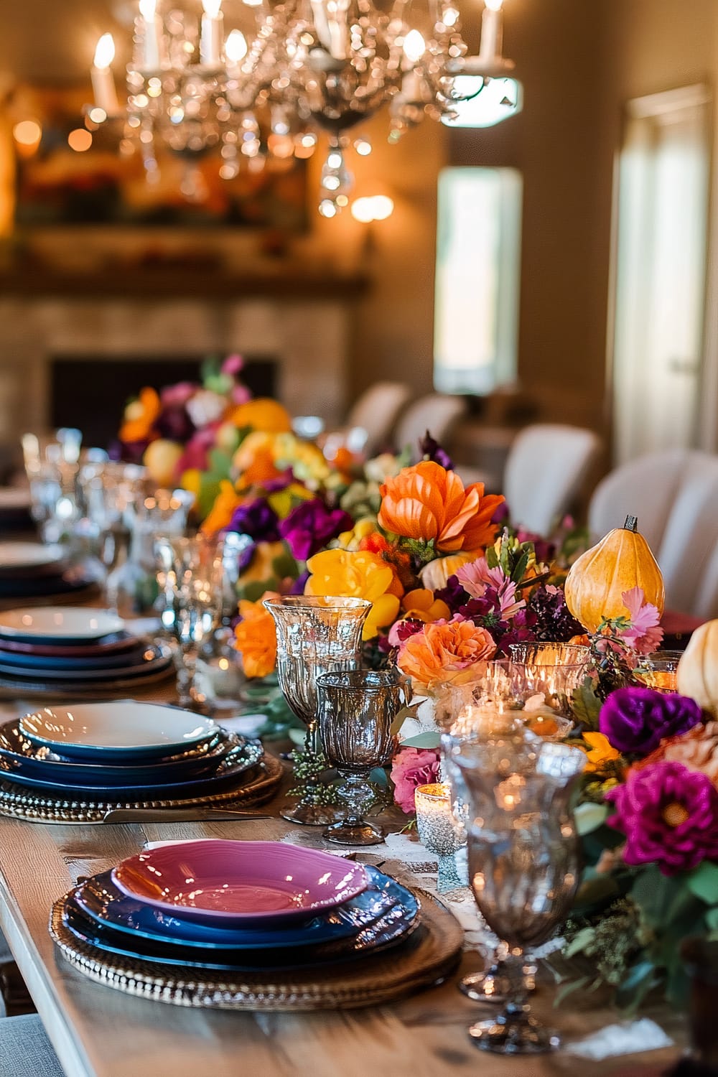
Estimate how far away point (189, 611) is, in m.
2.871
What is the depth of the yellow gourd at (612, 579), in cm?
237.7
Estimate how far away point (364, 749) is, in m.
2.278
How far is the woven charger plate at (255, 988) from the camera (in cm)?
197.1
